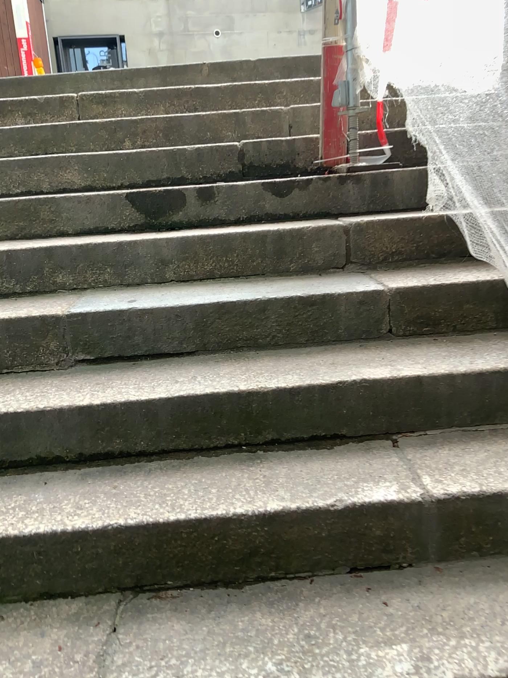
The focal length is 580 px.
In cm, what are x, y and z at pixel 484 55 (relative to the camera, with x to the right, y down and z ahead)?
(64, -78, 158)

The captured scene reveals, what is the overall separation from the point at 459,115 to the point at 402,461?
104cm

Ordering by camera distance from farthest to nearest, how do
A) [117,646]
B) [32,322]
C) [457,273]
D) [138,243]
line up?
[138,243], [457,273], [32,322], [117,646]

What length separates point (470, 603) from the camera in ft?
3.89

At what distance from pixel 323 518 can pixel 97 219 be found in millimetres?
1610

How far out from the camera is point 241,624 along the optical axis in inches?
46.3

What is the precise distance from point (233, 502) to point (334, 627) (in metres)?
0.33

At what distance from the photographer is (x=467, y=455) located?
1445mm

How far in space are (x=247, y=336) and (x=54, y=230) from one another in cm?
103

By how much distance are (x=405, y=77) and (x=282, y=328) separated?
98cm

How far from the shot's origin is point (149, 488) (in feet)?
4.60

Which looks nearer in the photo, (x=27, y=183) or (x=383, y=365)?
(x=383, y=365)

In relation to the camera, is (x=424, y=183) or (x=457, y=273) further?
(x=424, y=183)

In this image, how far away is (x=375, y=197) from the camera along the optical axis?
2448 mm

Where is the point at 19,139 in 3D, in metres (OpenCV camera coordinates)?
(-1.15, -0.98, 2.82)

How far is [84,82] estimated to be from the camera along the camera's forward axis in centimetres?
328

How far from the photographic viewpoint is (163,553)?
4.31ft

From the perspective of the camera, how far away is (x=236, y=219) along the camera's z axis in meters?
2.40

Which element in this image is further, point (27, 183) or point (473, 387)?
point (27, 183)

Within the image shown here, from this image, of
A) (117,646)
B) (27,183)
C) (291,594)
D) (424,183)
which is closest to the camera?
(117,646)

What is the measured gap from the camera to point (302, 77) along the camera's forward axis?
3.24m

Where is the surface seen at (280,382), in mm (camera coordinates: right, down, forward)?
(71, 118, 1570)

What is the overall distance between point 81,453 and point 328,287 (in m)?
0.93
